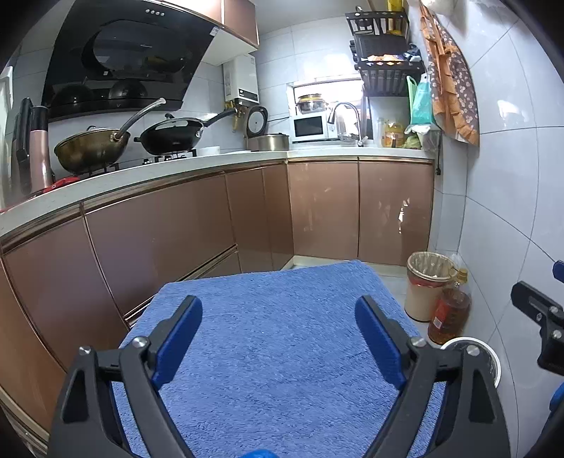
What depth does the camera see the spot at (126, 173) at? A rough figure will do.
0.44 meters
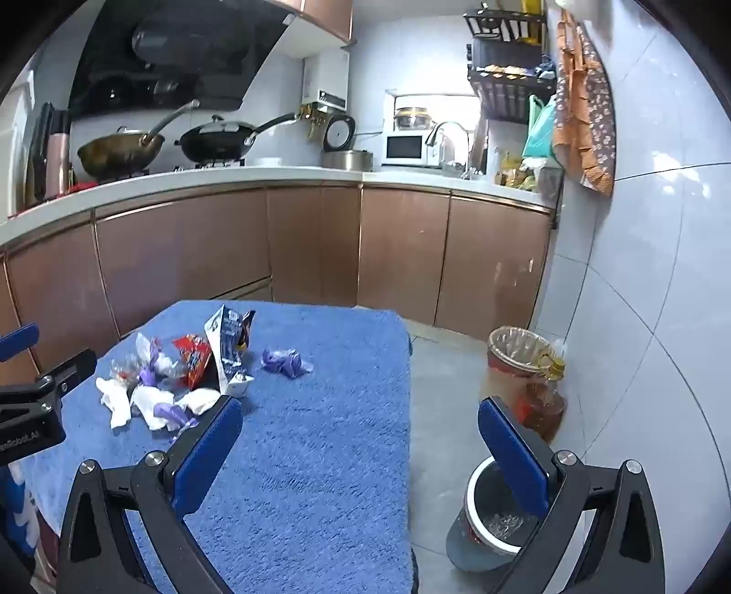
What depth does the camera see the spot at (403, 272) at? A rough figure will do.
1.33 meters
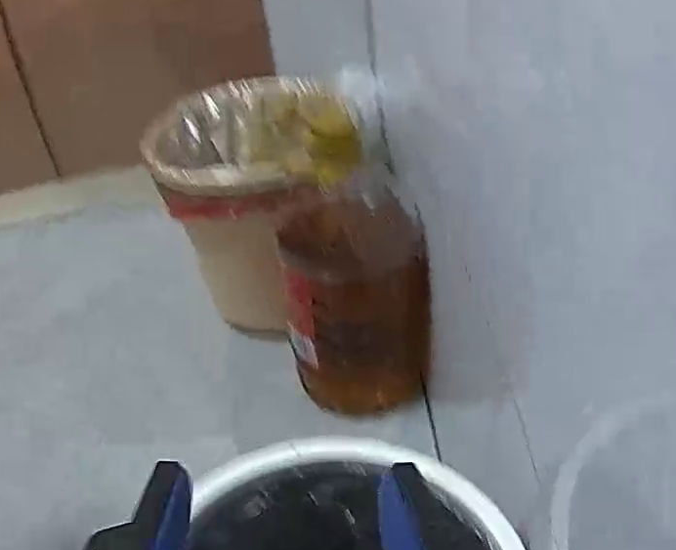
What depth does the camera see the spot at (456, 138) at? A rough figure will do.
0.43 meters
